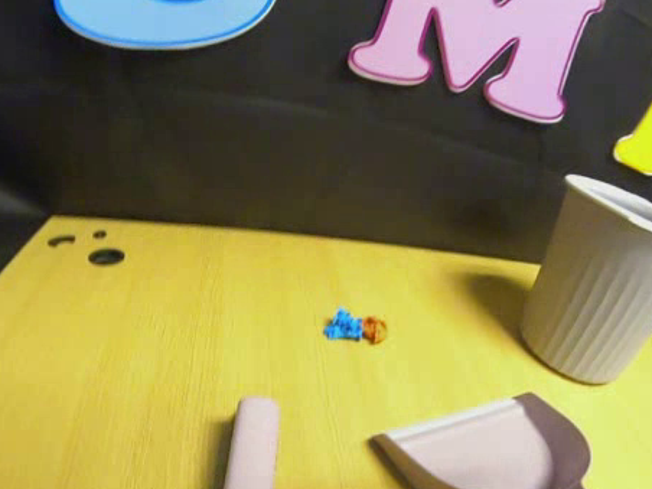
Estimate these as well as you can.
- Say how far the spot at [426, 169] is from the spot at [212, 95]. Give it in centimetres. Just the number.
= 34.2
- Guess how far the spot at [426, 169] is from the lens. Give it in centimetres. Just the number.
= 70.9
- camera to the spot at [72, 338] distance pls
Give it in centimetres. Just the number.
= 43.8
